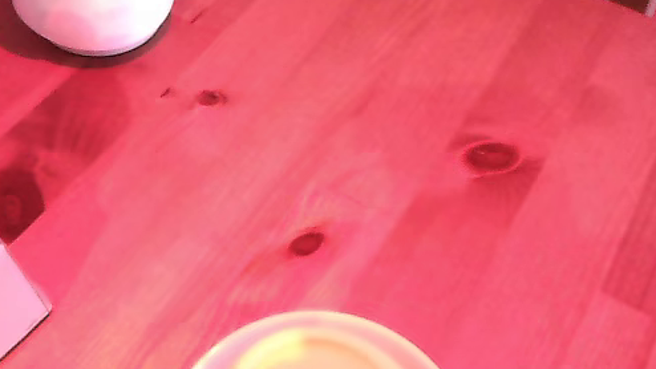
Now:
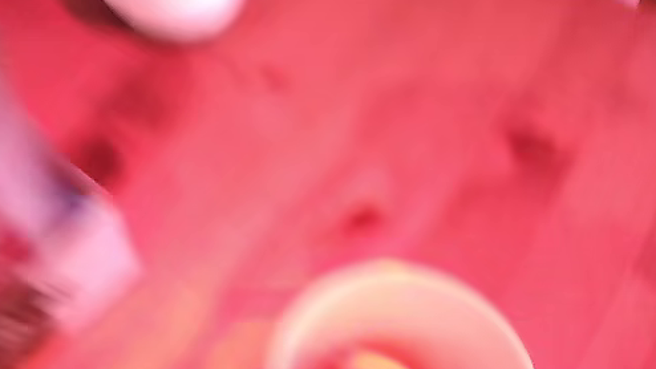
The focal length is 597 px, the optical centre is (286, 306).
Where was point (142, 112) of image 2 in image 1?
[63, 135]
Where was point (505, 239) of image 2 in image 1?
[464, 260]
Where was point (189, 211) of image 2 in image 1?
[113, 244]
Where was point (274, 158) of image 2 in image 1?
[209, 181]
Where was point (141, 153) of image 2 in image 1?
[61, 181]
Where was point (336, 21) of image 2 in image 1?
[278, 29]
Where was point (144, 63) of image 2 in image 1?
[66, 82]
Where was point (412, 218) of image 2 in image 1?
[361, 241]
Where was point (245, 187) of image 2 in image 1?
[176, 214]
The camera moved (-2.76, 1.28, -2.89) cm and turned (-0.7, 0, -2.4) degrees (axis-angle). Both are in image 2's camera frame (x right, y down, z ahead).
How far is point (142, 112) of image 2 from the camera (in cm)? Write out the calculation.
Match in image 1: (63, 135)
Lens distortion: small
Without the rotation = (63, 135) rotated by (0.7, 0, 2.4) degrees = (70, 118)
Shift in x = 70 - 142 = -72 px
Pixels from centre = 70 - 286 = -216 px
Depth = (focal length · move right - pixels from centre · move ahead) / shift = (597 · (-2.76) - (-216) · (-2.89)) / (-72) = (-1647.72 - 624.24) / (-72) = -2271.96 / (-72) = 31.6 cm
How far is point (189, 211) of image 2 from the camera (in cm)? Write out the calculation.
Match in image 1: (113, 244)
Lens distortion: small
Without the rotation = (113, 244) rotated by (0.7, 0, 2.4) degrees = (116, 229)
Shift in x = 116 - 189 = -73 px
Pixels from centre = 116 - 286 = -170 px
Depth = (focal length · move right - pixels from centre · move ahead) / shift = (597 · (-2.76) - (-170) · (-2.89)) / (-73) = (-1647.72 - 491.3) / (-73) = -2139.02 / (-73) = 29.3 cm
